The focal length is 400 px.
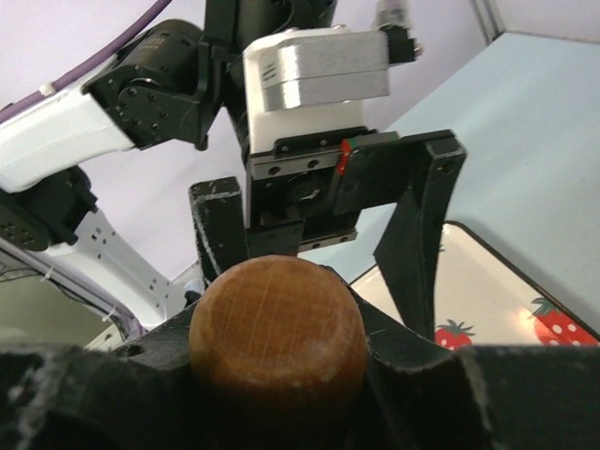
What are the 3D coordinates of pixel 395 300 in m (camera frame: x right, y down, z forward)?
(0.059, 0.047, 0.255)

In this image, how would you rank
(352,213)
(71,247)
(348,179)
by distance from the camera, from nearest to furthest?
(348,179) < (352,213) < (71,247)

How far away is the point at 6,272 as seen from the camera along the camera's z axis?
78.0 centimetres

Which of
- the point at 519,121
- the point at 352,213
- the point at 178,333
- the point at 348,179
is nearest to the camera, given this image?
the point at 178,333

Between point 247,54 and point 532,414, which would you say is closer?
point 532,414

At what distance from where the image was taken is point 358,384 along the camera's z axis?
7.0cm

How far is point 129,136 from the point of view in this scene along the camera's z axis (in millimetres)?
282

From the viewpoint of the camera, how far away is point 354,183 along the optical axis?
21.2 centimetres

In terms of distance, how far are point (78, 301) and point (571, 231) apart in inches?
35.64

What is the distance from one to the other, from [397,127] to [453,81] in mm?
137

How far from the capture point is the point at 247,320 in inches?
2.74

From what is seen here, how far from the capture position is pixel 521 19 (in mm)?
755

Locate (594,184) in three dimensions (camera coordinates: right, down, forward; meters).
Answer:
(0.347, -0.048, 0.485)

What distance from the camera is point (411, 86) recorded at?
87.1 centimetres

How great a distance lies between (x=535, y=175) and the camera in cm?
54.1

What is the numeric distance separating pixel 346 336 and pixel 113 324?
3.368 feet

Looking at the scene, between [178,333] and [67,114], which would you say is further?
[67,114]

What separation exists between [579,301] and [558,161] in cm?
20.7

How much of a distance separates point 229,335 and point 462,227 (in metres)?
0.521

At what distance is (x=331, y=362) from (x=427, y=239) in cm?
17.1

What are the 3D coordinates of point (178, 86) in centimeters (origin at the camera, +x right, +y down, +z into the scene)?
(-7.6, -8.7, 25.0)

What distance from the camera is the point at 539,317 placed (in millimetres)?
423
